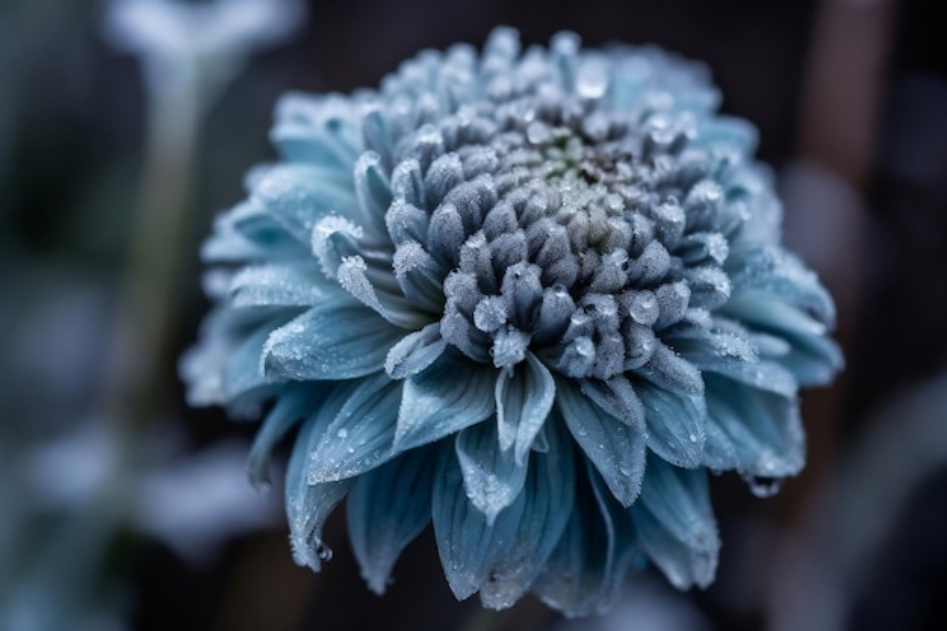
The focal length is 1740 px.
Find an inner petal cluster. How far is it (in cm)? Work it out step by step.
Pixel: (560, 232)
Opposite edges: (388, 220), (726, 244)
Apparent size = sqrt((726 - 388)**2 + (244 - 220)**2) = 339 px
Physical size ~ 3.5 cm
Depth = focal length * physical size / apparent size = 1740 * 3.5 / 339 = 18.0 cm
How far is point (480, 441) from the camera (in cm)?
17.5
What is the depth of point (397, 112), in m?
0.19
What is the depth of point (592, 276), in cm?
17.8
